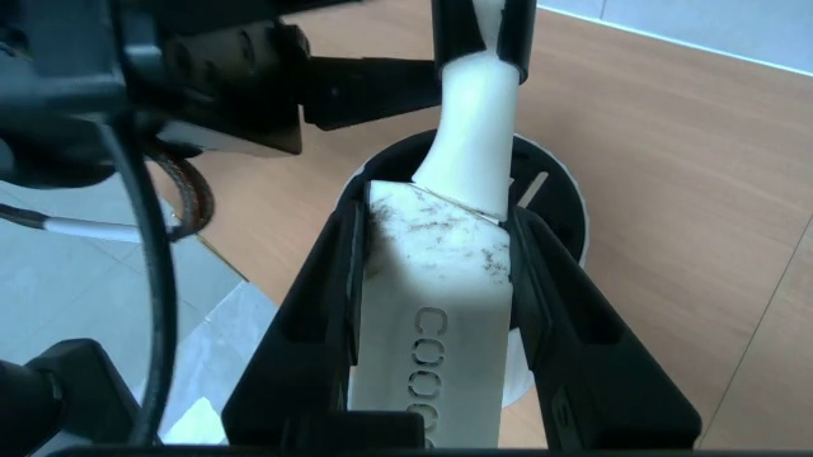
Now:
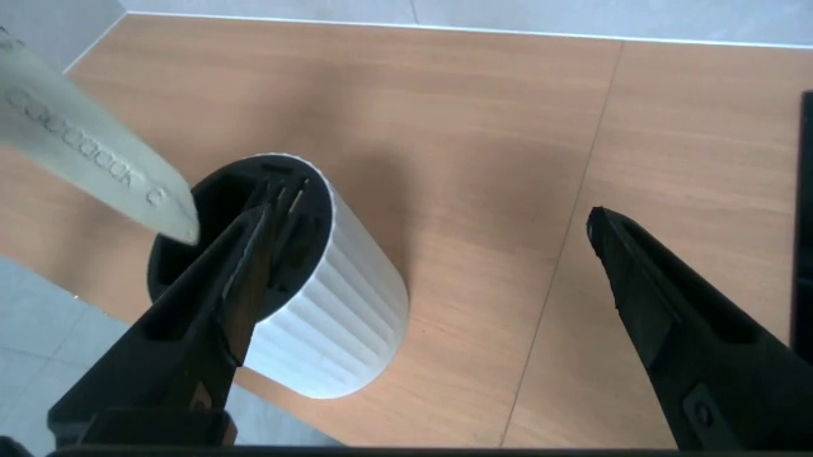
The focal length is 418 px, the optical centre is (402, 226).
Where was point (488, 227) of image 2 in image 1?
[665, 272]
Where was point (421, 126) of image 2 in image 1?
[593, 135]
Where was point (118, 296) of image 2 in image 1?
[228, 232]
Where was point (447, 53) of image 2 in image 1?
[635, 60]
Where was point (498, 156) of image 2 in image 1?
[687, 192]
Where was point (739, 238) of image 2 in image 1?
out of view
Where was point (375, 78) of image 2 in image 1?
[544, 68]
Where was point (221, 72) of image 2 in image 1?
[369, 25]
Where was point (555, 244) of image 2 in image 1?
[752, 315]
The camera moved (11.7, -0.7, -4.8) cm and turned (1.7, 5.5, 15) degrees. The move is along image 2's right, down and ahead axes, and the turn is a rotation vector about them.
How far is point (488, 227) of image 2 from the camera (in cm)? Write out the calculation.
Same point in image 1: (665, 272)
Lens distortion: small
Without the rotation = (665, 272) rotated by (-1.7, -5.5, -15) degrees = (617, 221)
Parallax in x = 617 − 488 = 129 px
Pixels from centre = 617 − 402 = 215 px
Depth = (focal length × move right − pixels from centre × move ahead) ÷ parallax = (418 × 11.7 − 215 × (-4.8)) ÷ 129 = (4890.6 − (-1032)) ÷ 129 = 5922.6 ÷ 129 = 45.9 cm
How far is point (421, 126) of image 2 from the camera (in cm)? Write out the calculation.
Same point in image 1: (593, 135)
Lens distortion: small
Without the rotation = (593, 135) rotated by (-1.7, -5.5, -15) degrees = (519, 112)
Parallax in x = 519 − 421 = 98 px
Pixels from centre = 519 − 402 = 117 px
Depth = (focal length × move right − pixels from centre × move ahead) ÷ parallax = (418 × 11.7 − 117 × (-4.8)) ÷ 98 = (4890.6 − (-561.6)) ÷ 98 = 5452.2 ÷ 98 = 55.6 cm
